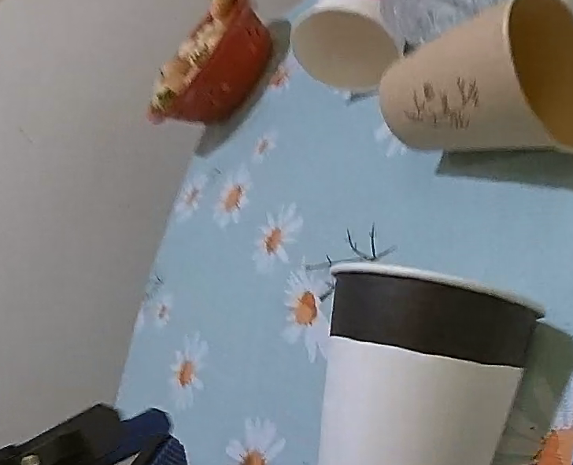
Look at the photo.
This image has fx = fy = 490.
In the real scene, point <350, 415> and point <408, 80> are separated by 14.3 centimetres, point to point.
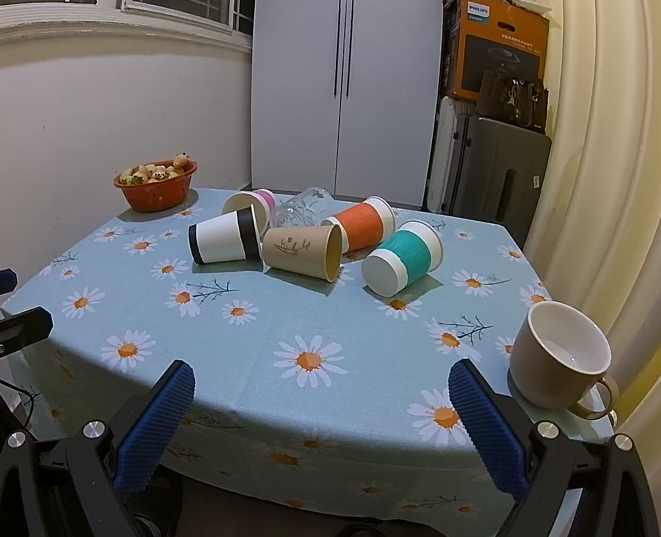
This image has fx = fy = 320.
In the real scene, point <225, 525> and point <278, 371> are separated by 43.9 centimetres, point to point.
